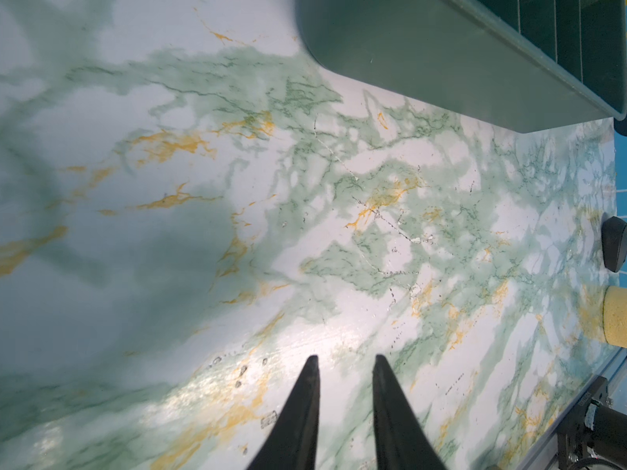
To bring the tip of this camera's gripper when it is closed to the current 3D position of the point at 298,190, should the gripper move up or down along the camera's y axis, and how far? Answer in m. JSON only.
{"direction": "up", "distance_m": 0.069}

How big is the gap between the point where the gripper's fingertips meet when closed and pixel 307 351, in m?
0.062

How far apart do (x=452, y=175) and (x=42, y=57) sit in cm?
24.5

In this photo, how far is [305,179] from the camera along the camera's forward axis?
151 mm

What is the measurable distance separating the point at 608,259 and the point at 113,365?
2.254 ft

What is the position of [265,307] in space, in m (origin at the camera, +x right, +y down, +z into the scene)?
(-0.024, 0.034, 0.143)

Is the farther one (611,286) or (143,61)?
(611,286)

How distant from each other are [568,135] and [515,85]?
0.321 m

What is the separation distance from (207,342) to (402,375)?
137 mm

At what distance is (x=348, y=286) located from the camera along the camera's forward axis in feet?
0.548

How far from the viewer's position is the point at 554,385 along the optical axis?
32.1 cm

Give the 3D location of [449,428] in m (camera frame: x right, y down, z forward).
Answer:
(0.115, 0.151, 0.217)

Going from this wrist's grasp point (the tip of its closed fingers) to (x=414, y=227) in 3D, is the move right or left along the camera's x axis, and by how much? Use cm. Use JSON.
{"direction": "right", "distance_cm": 6.7}

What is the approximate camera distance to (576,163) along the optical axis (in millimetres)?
361

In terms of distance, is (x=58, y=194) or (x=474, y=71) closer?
(x=58, y=194)

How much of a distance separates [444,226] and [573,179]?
0.332 m

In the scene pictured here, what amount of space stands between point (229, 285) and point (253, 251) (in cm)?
1.9

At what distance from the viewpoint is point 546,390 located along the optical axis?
31.0 cm

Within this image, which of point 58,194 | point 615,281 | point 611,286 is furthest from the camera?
point 615,281

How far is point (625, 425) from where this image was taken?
323mm

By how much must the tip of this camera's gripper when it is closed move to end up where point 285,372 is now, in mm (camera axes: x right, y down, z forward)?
(-25, 24, 53)

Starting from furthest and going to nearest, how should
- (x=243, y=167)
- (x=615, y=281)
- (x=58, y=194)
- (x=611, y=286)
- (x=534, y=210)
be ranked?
1. (x=615, y=281)
2. (x=611, y=286)
3. (x=534, y=210)
4. (x=243, y=167)
5. (x=58, y=194)

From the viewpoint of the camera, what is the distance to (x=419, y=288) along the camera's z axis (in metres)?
0.197

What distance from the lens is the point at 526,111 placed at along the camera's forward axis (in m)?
0.196

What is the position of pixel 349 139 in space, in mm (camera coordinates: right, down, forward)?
(24, -58, 164)

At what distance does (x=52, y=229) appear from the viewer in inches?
4.20
